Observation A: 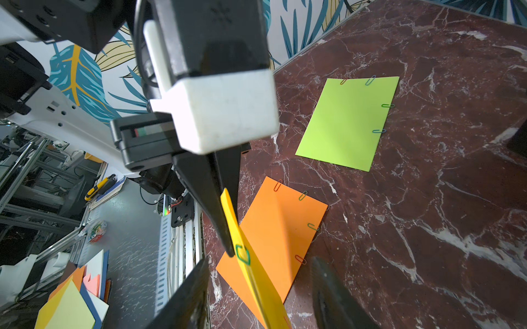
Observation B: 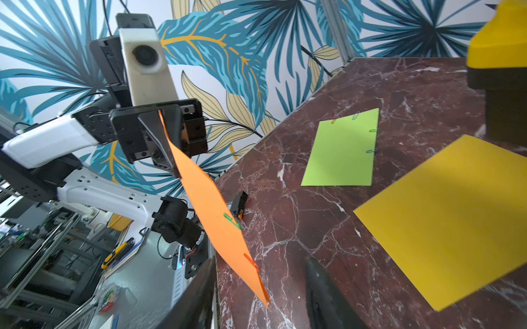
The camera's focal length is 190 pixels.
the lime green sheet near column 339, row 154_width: 15.1 cm
